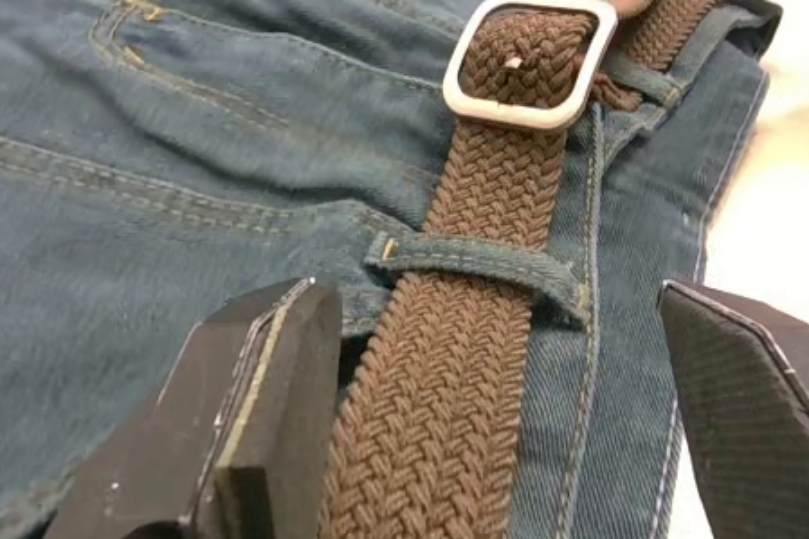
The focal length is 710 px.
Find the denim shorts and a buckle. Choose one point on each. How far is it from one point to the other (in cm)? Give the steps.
Denim shorts: at (163, 76), depth ~ 22.1 cm
Buckle: at (555, 119), depth ~ 19.9 cm
Offset across the image ~ 12.0 cm
Depth offset = 22.1 - 19.9 = 2.2 cm
Total distance = sqrt(offset across the image**2 + depth offset**2) = sqrt(12.0**2 + 2.2**2) = 12.2 cm
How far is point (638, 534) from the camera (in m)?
0.148
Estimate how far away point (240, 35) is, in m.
0.242
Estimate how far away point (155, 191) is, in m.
0.192
